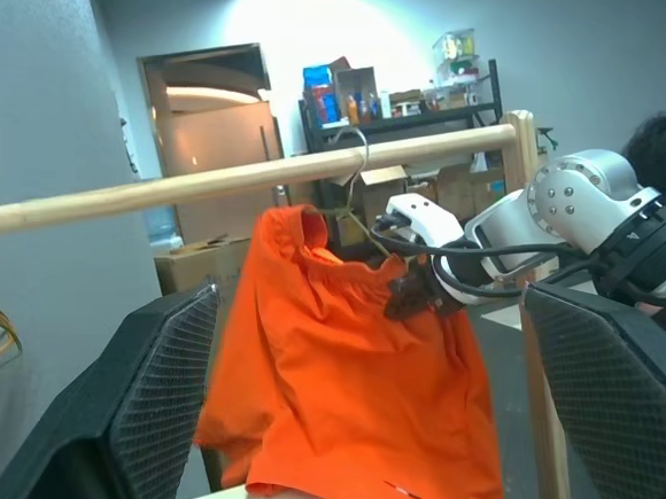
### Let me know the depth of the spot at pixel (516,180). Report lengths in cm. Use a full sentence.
From the viewpoint of this photo, the spot at pixel (516,180) is 52.5 cm away.

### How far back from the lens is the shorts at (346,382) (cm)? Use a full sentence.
The shorts at (346,382) appears at a camera distance of 44.9 cm.

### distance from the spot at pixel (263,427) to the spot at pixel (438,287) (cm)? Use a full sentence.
The estimated distance from the spot at pixel (438,287) to the spot at pixel (263,427) is 22.2 cm.

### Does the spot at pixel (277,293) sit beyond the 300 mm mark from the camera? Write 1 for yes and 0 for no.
1

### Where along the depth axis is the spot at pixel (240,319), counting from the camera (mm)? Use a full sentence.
From the viewpoint of this photo, the spot at pixel (240,319) is 477 mm away.

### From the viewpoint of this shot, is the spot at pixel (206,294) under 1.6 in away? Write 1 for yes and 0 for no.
0

